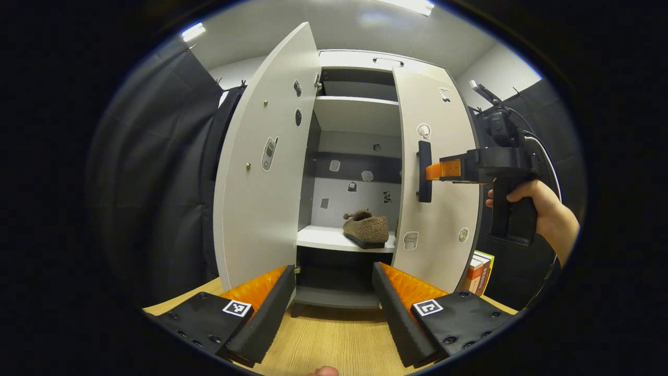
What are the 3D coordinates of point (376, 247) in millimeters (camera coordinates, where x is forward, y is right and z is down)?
(373, 102, 155)

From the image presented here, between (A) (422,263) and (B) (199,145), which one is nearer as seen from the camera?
(A) (422,263)

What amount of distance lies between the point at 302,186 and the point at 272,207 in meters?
0.271

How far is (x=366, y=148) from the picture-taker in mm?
704

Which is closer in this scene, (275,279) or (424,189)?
(275,279)

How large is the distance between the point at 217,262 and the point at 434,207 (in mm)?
416

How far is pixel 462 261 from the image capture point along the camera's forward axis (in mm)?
319

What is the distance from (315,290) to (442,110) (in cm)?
70.6

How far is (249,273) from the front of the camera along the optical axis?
174 mm

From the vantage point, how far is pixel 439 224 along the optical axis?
33.3 cm

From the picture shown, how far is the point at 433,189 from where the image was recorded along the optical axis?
1.111 feet

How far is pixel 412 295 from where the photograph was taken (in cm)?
8.2

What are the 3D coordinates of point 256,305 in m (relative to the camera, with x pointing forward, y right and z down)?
(0.072, -0.048, 0.081)

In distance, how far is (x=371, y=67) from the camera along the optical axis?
424mm

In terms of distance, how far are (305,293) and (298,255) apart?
137 millimetres

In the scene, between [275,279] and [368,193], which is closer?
[275,279]

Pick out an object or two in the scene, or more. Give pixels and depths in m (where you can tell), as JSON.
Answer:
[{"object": "fuzzy brown slipper-like shoe", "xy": [367, 228], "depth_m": 0.371}, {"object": "tall white shoe cabinet", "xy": [359, 60]}]

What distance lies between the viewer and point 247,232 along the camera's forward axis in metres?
0.178
